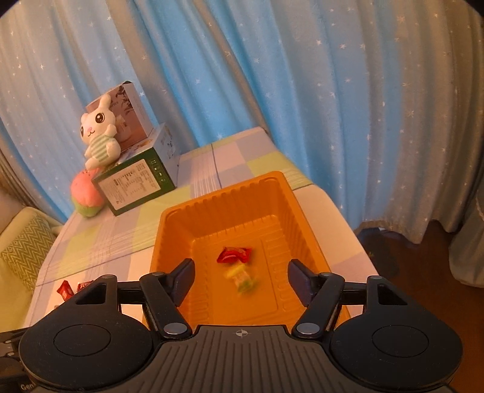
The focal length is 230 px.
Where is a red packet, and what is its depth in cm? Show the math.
Position in the image: (230, 254)
Edges: (219, 254), (250, 255)
Apparent size = sqrt((250 - 219)**2 + (255 - 254)**2) = 31 px
True size ~ 4.5 cm
Depth = focal length * true size / apparent size = 230 * 4.5 / 31 = 33.4 cm
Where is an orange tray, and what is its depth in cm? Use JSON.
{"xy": [257, 213], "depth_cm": 38.3}
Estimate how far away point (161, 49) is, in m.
0.575
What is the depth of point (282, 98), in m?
0.710
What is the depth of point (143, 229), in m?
0.475
